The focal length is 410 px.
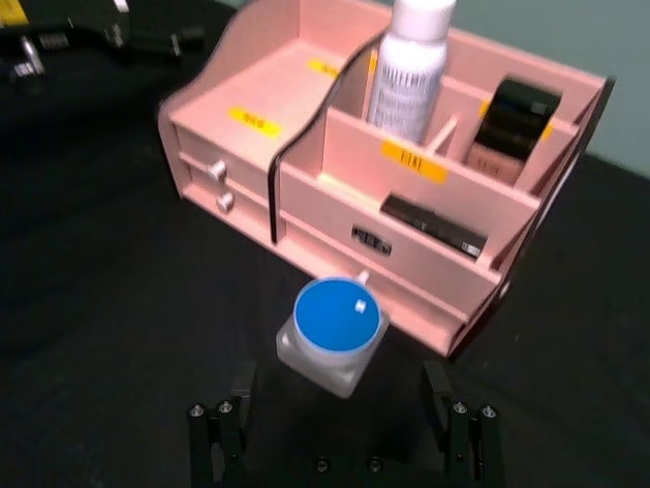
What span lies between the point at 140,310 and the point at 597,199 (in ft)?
1.439

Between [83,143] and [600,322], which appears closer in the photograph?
[600,322]

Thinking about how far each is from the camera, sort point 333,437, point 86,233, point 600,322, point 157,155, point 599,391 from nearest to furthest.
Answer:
point 333,437 < point 599,391 < point 600,322 < point 86,233 < point 157,155

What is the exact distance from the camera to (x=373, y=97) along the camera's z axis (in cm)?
28.1

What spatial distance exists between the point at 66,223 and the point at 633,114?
1.852 ft

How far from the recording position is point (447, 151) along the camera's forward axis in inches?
12.91

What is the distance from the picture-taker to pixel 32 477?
23.5 cm

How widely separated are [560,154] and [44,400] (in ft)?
1.246

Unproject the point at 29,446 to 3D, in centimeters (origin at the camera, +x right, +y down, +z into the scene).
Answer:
(-18.0, 12.3, 24.4)

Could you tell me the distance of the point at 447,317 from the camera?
28.5 cm

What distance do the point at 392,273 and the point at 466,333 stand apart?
0.062 m

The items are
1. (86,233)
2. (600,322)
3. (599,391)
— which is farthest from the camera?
(86,233)

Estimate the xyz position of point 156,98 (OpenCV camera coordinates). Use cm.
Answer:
(-19.6, -16.9, 47.0)

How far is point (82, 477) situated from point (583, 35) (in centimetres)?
55.8

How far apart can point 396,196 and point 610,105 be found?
304mm

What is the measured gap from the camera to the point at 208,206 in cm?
36.4

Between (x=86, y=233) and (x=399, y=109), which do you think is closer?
(x=399, y=109)

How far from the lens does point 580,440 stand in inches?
10.48

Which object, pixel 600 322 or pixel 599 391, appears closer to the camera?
pixel 599 391

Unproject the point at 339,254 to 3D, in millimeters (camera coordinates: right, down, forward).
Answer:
(11, 8, 310)

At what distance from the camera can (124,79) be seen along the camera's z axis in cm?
48.7

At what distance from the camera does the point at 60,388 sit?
0.868ft

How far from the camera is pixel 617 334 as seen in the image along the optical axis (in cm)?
31.5
